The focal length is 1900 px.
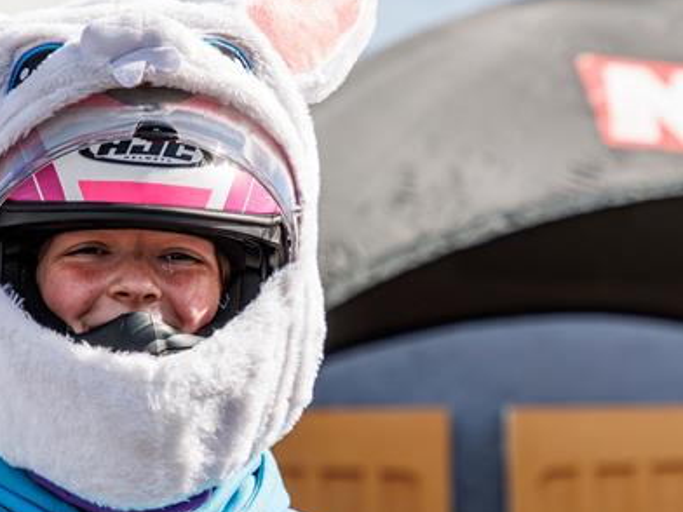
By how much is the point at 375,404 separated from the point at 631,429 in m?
1.28

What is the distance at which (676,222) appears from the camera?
19.3ft

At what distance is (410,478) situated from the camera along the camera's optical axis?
30.3 feet

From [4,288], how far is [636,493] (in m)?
8.01

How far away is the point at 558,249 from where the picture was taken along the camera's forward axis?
600 centimetres

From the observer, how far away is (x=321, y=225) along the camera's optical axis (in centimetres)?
405

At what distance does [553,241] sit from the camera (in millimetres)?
5978

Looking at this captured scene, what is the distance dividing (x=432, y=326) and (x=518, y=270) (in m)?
0.33

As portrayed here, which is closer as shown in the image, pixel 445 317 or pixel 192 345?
pixel 192 345

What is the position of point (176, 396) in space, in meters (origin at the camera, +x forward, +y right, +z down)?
(1.56, -0.14, 0.12)

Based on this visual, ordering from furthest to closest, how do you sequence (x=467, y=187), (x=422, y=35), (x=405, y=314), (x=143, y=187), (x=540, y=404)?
1. (x=540, y=404)
2. (x=405, y=314)
3. (x=422, y=35)
4. (x=467, y=187)
5. (x=143, y=187)

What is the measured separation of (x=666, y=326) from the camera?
31.8ft

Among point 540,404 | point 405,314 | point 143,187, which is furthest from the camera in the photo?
point 540,404

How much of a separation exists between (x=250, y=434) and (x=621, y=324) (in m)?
8.16

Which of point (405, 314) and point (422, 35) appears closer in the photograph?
point (422, 35)

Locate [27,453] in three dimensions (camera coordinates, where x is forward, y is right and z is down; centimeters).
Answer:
(160, -27, 17)

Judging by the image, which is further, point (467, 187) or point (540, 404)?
point (540, 404)

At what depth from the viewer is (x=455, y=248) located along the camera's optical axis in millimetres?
4133

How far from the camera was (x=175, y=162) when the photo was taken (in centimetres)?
162

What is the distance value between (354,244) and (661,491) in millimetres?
5702

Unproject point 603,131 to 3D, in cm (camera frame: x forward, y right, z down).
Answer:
(438, 60, -29)

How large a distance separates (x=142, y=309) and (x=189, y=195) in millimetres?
106

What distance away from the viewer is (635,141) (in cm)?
435
